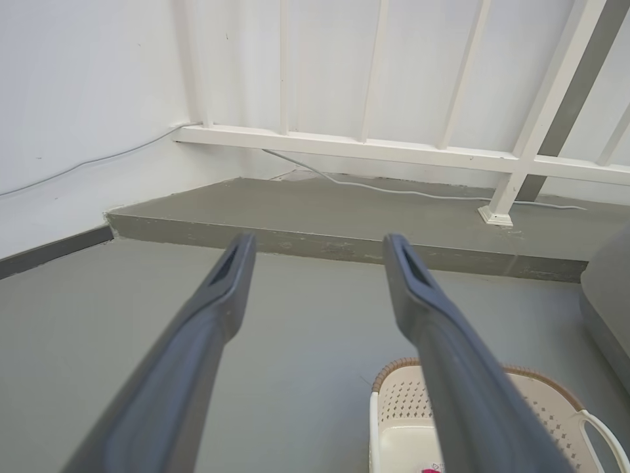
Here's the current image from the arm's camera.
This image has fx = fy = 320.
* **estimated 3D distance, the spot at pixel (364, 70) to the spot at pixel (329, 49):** 4in
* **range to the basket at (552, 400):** 17in
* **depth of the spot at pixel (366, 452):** 19in
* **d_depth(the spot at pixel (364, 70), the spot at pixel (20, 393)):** 15in
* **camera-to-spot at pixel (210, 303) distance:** 3in
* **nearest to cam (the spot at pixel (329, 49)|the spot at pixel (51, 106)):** the spot at pixel (51, 106)
